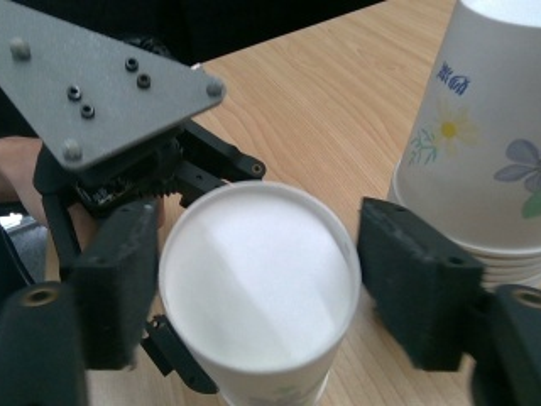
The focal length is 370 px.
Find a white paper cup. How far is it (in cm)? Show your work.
Position in the image: (259, 269)
Endpoints: (161, 293), (357, 293)
Size in the image = 357 - 161 = 196 px
True size ≈ 4.5 cm
Distance = focal length · true size / size in the image = 370 · 4.5 / 196 = 8.5 cm
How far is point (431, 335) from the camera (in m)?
0.071
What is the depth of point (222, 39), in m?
1.267
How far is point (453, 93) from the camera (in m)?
0.118
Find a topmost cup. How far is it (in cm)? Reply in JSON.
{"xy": [489, 180], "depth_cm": 12.0}
